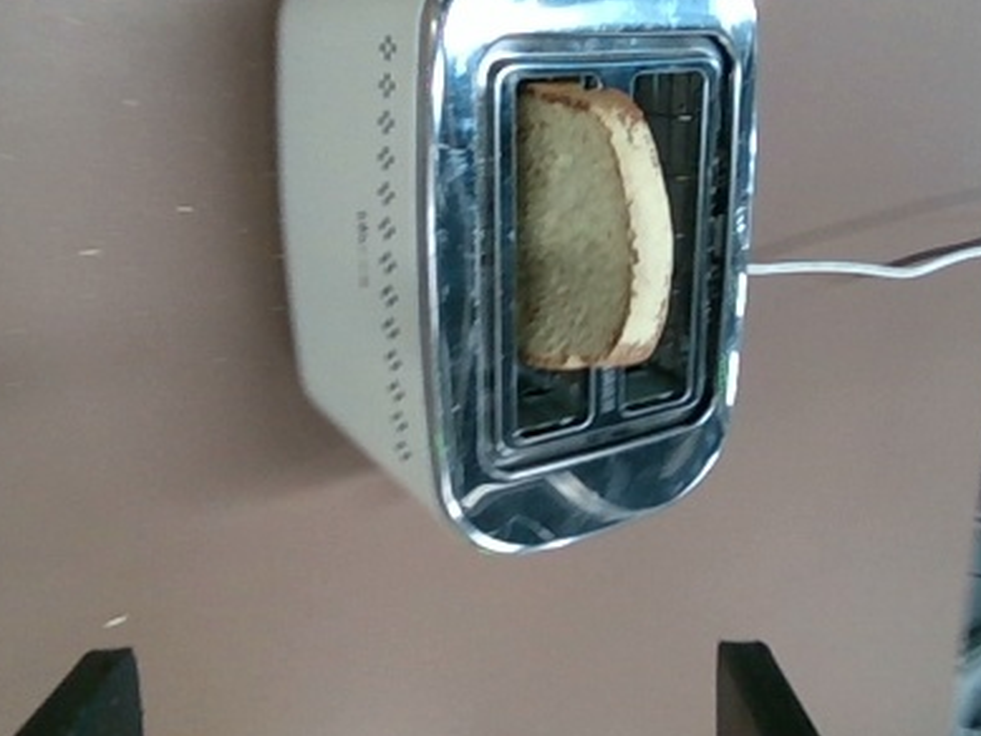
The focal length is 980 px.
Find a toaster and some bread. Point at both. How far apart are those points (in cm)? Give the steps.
Toaster: at (414, 34), depth ≈ 32.9 cm
Bread: at (593, 197), depth ≈ 34.4 cm
Gap in the image plane ≈ 8.2 cm
Depth gap = 34.4 − 32.9 = 1.5 cm
Distance = √(gap in the image plane² + depth gap²) = √(8.2² + 1.5²) = 8.3 cm
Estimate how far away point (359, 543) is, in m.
0.564
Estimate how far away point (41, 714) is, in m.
0.129
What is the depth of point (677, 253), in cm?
41.0
